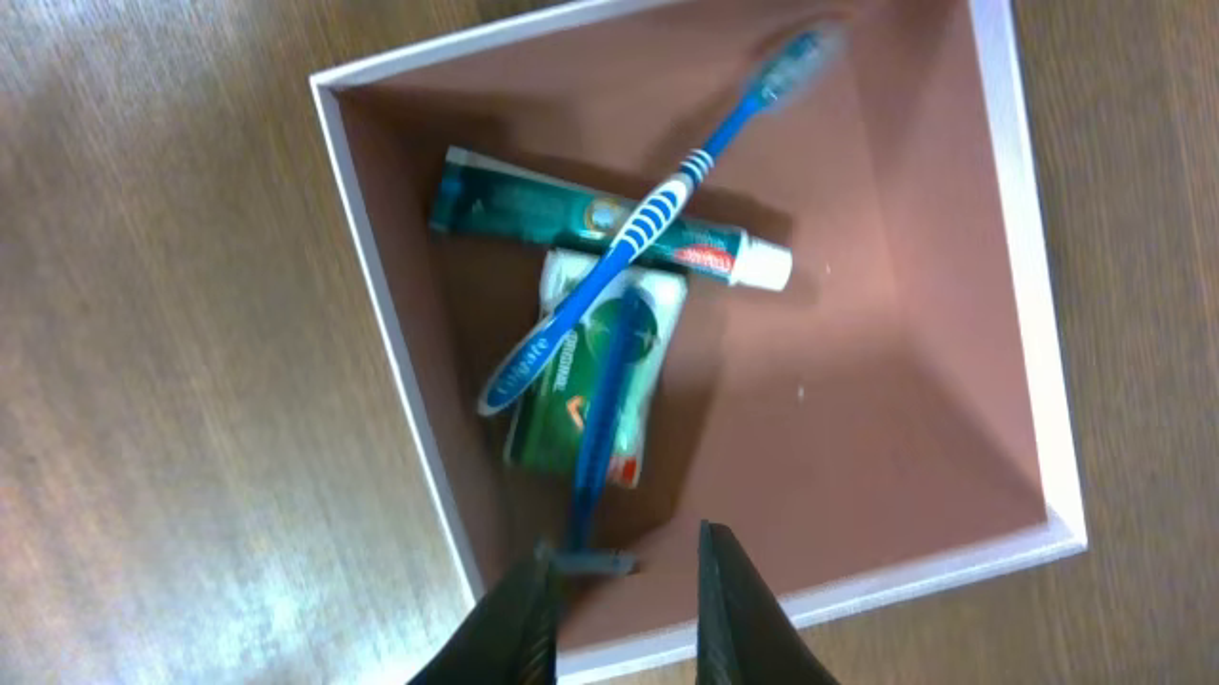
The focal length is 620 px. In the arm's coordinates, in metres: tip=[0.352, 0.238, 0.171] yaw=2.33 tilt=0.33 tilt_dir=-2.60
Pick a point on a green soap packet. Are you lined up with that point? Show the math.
Green soap packet: at (553, 408)
Where the gripper would land: (579, 388)
Offset right in the picture ≈ -0.010 m
Offset up in the picture ≈ -0.007 m
Picture right, in the arm's axes = (cos(yaw), sin(yaw)) = (cos(2.33), sin(2.33)) = (-0.688, 0.725)
Picture up, in the arm's axes = (-sin(yaw), cos(yaw)) = (-0.725, -0.688)
Move = offset right * picture right + offset up * picture up = -0.010 * (-0.688, 0.725) + (-0.007) * (-0.725, -0.688) = (0.012, -0.002) m
Goal = tip + move = (0.352, 0.238) + (0.012, -0.002) = (0.364, 0.236) m
Length of the move = sqrt(0.012^2 + (-0.002)^2) = 0.012 m
Lined up (within 0.02 m)? 0.012 < 0.02, so yes
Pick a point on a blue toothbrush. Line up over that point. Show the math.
Blue toothbrush: at (802, 59)
Where the gripper would land: (579, 388)
Offset right in the picture ≈ 0.096 m
Offset up in the picture ≈ 0.135 m
Picture right, in the arm's axes = (cos(yaw), sin(yaw)) = (cos(2.33), sin(2.33)) = (-0.688, 0.725)
Picture up, in the arm's axes = (-sin(yaw), cos(yaw)) = (-0.725, -0.688)
Move = offset right * picture right + offset up * picture up = 0.096 * (-0.688, 0.725) + 0.135 * (-0.725, -0.688) = (-0.164, -0.023) m
Goal = tip + move = (0.352, 0.238) + (-0.164, -0.023) = (0.188, 0.215) m
Length of the move = sqrt((-0.164)^2 + (-0.023)^2) = 0.166 m
Lined up already (within 0.02 m)? 0.166 >= 0.02, so no
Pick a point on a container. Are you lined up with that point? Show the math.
Container: at (861, 436)
Where the gripper would land: (579, 388)
Offset right in the picture ≈ 0.130 m
Offset up in the picture ≈ -0.029 m
Picture right, in the arm's axes = (cos(yaw), sin(yaw)) = (cos(2.33), sin(2.33)) = (-0.688, 0.725)
Picture up, in the arm's axes = (-sin(yaw), cos(yaw)) = (-0.725, -0.688)
Move = offset right * picture right + offset up * picture up = 0.130 * (-0.688, 0.725) + (-0.029) * (-0.725, -0.688) = (-0.068, 0.114) m
Goal = tip + move = (0.352, 0.238) + (-0.068, 0.114) = (0.284, 0.352) m
Length of the move = sqrt((-0.068)^2 + 0.114^2) = 0.133 m
Lined up (within 0.02 m)? 0.133 >= 0.02, so no
